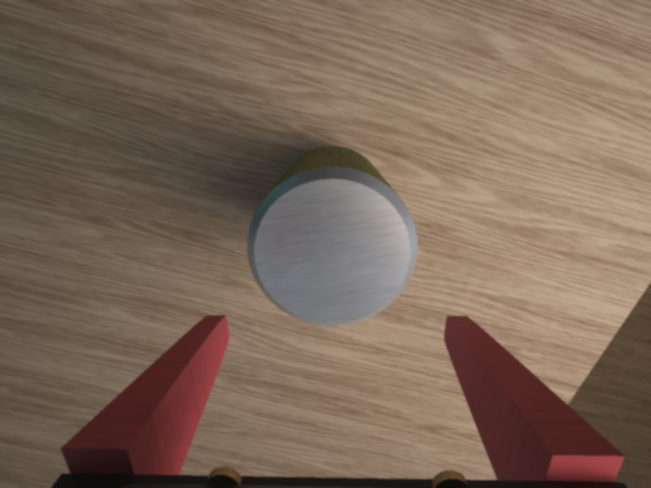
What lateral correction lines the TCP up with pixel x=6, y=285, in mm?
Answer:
left by 266 mm
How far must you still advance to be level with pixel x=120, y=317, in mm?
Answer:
about 148 mm
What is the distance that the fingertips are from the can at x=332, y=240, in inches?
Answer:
about 1.7 in
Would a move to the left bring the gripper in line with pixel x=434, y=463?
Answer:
no
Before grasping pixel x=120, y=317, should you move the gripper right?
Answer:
no
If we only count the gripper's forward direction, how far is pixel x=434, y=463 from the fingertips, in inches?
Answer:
about 5.9 in
